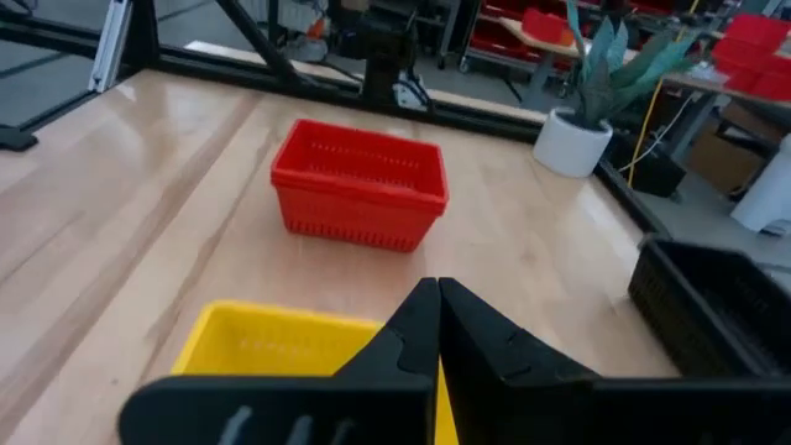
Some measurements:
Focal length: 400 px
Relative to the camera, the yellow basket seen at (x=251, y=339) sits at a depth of 20.7 cm.
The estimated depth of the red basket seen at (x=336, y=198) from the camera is 34.0 cm.
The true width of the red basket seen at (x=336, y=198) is 14.3 cm.
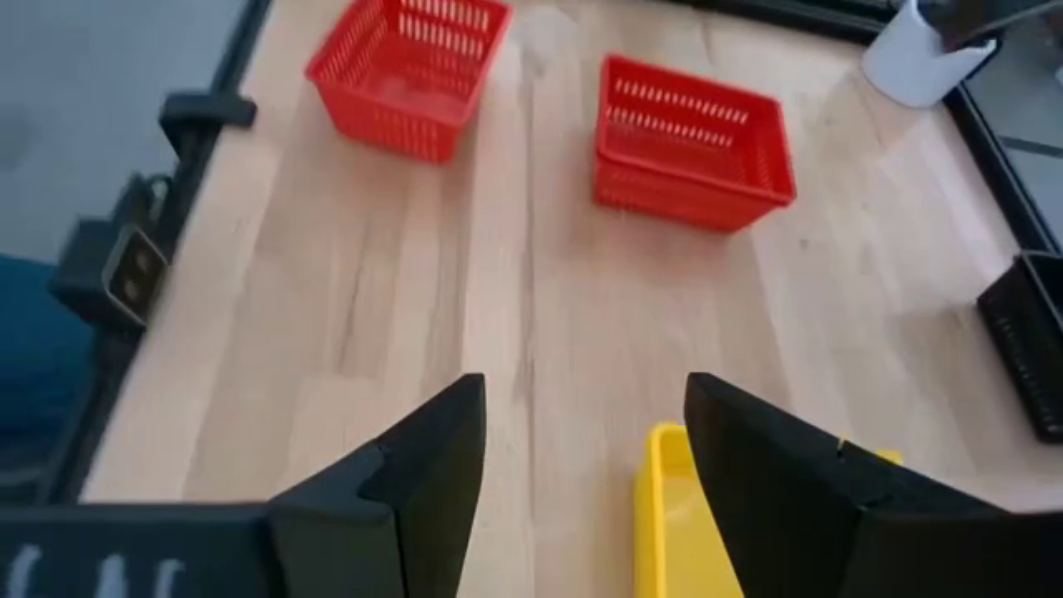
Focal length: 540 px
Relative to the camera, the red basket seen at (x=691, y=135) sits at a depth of 47.0 cm.
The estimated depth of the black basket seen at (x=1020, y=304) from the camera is 41.9 cm.
